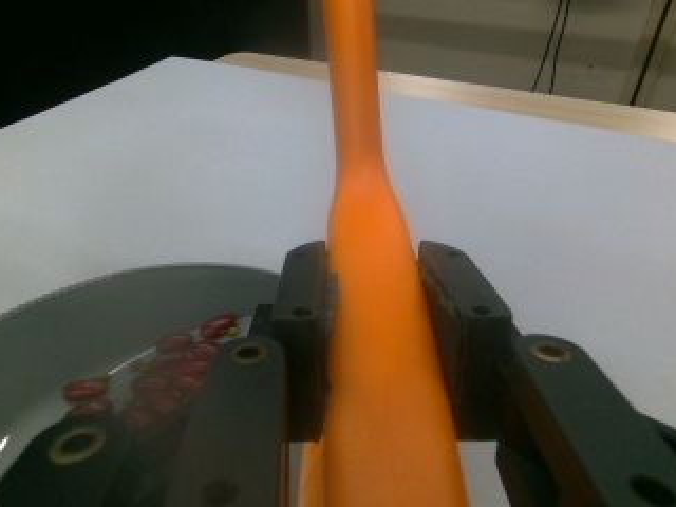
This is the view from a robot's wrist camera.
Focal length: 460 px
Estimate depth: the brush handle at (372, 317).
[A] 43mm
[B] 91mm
B

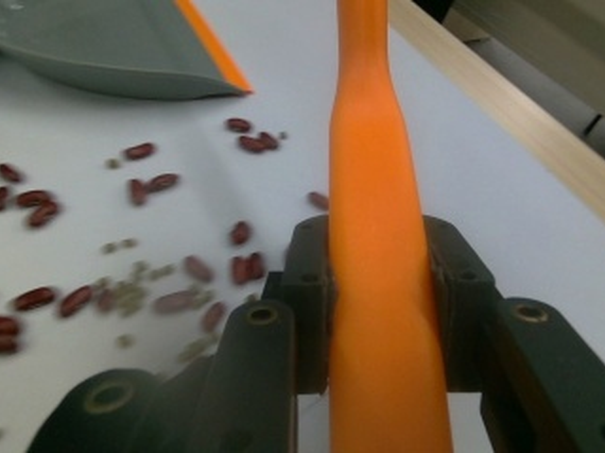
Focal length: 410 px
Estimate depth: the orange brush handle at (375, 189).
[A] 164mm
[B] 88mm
B

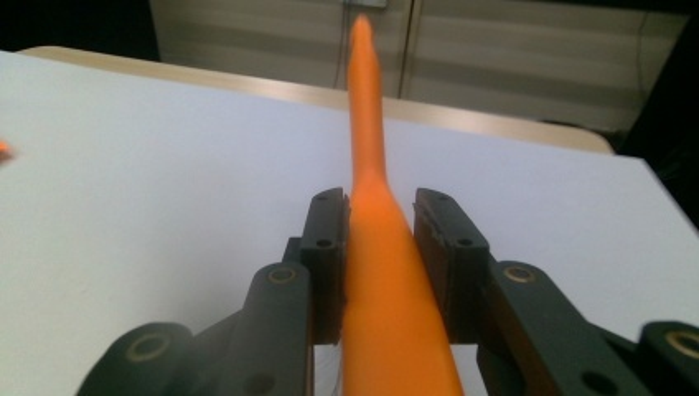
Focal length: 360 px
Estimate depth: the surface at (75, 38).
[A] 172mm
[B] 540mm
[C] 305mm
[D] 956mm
D

